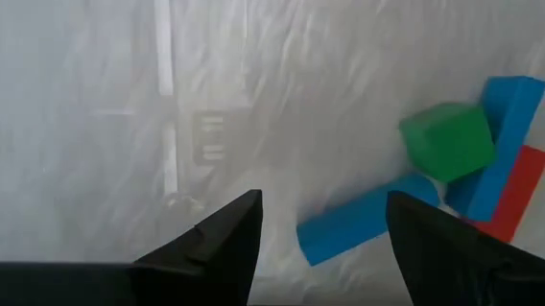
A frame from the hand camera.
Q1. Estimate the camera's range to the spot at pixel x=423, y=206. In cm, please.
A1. Approximately 8.6 cm

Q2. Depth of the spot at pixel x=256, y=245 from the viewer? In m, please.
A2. Approximately 0.099 m

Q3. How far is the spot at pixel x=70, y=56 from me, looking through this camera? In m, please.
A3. Approximately 0.163 m

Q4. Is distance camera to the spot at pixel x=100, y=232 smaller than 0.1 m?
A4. No

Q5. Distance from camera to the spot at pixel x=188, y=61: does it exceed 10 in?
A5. No

